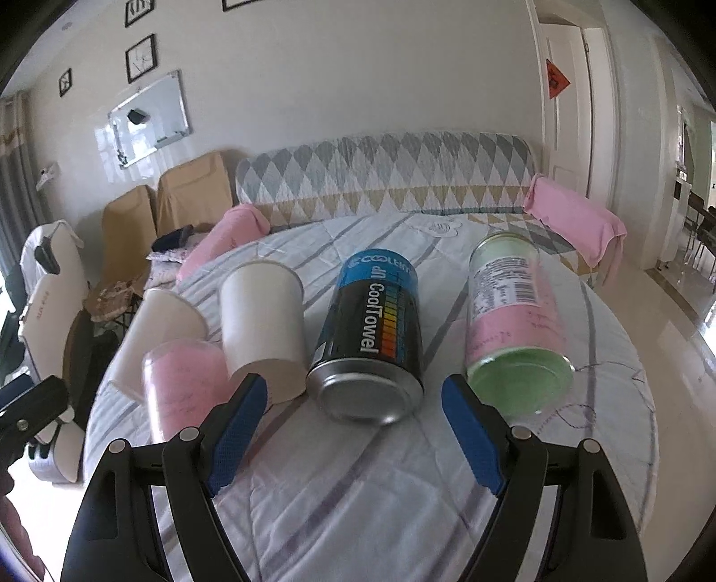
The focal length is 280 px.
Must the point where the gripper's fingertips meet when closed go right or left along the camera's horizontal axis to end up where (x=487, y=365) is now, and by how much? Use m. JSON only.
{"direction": "right", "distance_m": 0.064}

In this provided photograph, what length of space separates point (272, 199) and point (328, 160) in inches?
12.22

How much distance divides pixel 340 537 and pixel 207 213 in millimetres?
1514

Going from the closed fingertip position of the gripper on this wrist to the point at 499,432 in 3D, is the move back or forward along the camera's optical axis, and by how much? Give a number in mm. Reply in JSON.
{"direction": "back", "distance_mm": 59}

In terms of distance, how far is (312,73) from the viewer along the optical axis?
98.1 cm

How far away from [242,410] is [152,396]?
0.289 ft

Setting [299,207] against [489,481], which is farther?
[299,207]

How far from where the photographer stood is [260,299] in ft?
0.578

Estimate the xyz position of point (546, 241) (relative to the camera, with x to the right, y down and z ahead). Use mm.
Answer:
(812, -273, 932)

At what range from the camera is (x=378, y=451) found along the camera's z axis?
141 mm

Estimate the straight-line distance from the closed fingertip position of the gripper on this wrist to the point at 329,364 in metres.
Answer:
0.015

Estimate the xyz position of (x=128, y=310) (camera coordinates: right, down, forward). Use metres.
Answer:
(-1.193, 0.023, 1.111)

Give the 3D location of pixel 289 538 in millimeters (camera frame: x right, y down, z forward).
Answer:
(-33, 120, 102)

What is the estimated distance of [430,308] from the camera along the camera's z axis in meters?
0.229

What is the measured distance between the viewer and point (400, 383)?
0.127 metres

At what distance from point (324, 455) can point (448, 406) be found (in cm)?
8.2

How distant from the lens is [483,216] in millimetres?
1185

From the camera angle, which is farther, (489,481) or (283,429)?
(283,429)

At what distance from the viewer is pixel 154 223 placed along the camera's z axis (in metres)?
1.266

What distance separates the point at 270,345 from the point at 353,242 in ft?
0.734

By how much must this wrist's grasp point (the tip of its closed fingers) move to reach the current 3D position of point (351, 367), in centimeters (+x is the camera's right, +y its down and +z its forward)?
(-0.2, -0.8, -0.2)

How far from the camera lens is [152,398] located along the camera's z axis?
4.84 inches

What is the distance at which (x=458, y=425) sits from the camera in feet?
0.301

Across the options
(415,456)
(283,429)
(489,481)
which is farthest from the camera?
(283,429)

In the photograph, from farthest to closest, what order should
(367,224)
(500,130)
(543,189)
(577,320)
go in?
(500,130)
(543,189)
(367,224)
(577,320)

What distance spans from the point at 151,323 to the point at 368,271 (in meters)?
0.169

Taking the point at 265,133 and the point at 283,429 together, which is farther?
the point at 265,133
